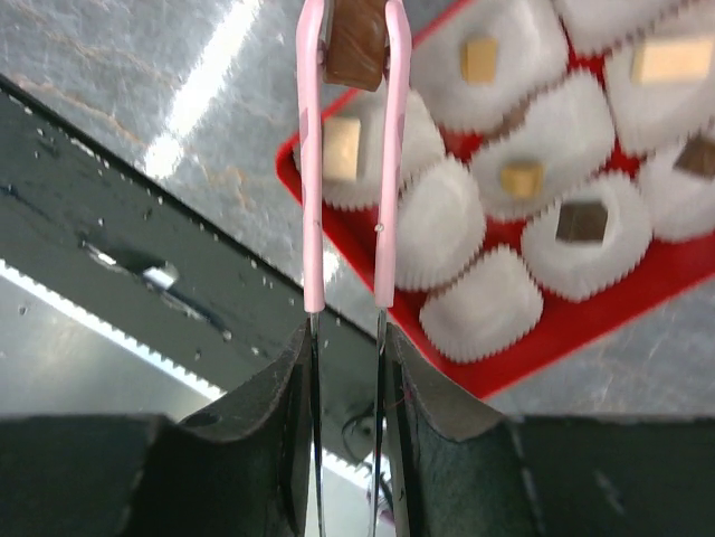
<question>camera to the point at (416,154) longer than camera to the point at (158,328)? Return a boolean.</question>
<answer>false</answer>
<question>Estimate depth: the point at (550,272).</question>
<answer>~296 mm</answer>
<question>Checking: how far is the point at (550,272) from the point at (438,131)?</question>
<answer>~127 mm</answer>
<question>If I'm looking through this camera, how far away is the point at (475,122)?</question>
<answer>~253 mm</answer>
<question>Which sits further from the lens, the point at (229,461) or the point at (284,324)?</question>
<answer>the point at (284,324)</answer>
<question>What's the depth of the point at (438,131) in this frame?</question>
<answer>~248 mm</answer>
